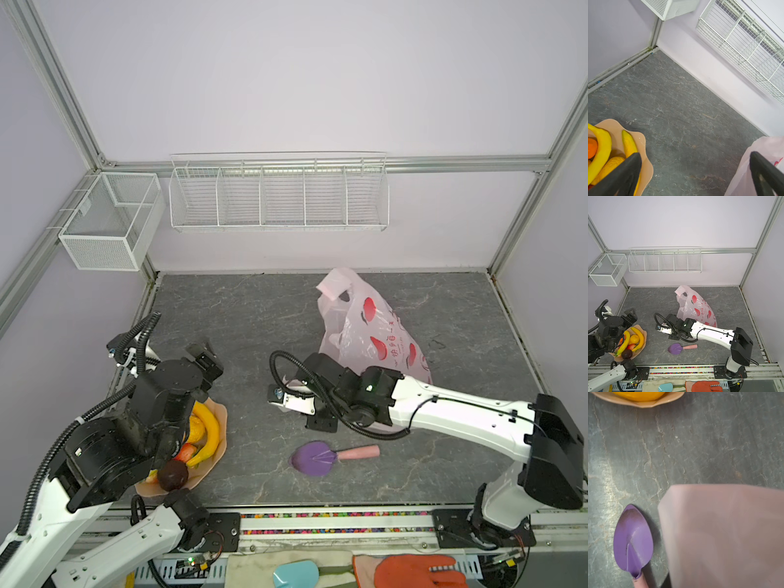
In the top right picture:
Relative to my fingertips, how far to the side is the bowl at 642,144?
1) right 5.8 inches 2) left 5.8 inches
2
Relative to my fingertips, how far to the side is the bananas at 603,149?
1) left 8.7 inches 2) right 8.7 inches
1
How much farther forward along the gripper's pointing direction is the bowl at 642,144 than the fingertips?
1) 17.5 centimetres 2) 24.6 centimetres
1
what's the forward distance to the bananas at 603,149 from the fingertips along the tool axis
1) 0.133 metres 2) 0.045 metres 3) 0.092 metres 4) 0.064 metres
1
